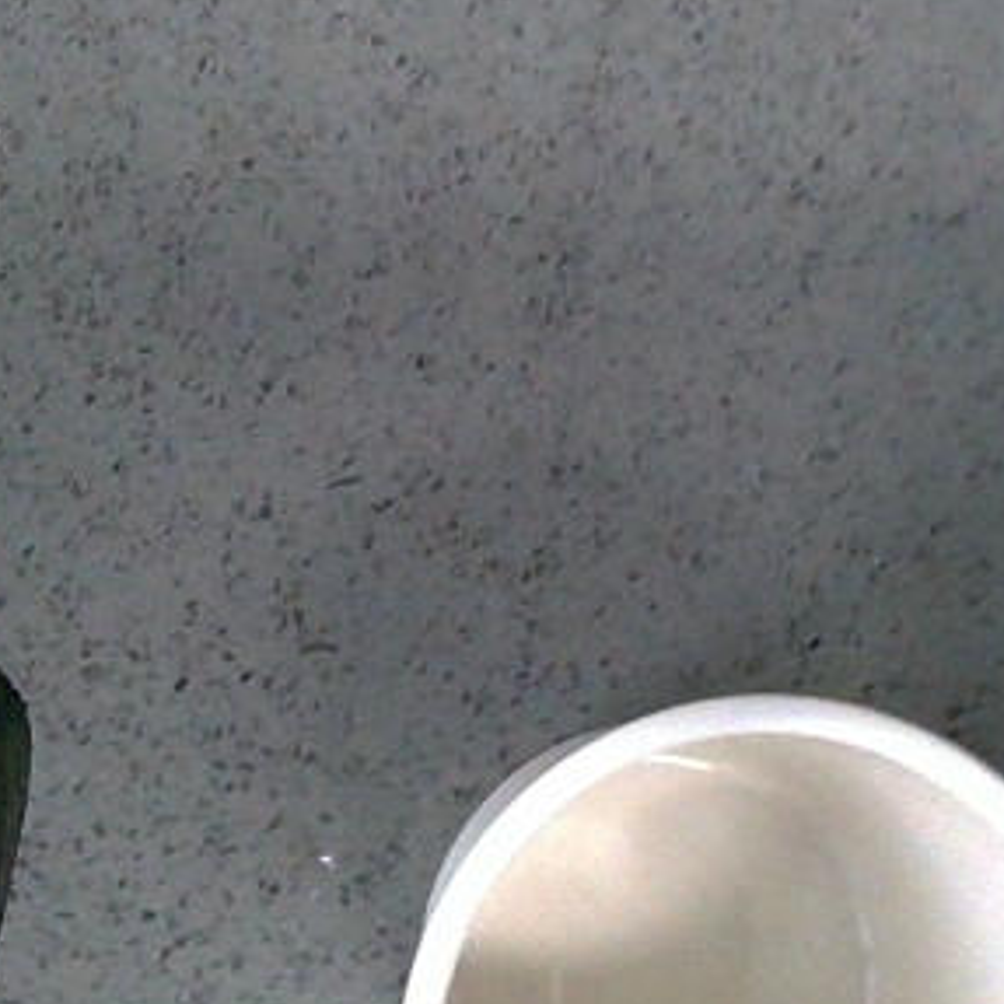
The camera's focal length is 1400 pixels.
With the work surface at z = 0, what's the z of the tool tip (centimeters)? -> 15.4 cm
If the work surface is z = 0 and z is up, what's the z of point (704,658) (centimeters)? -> 0.0 cm
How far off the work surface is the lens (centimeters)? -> 25.7 cm
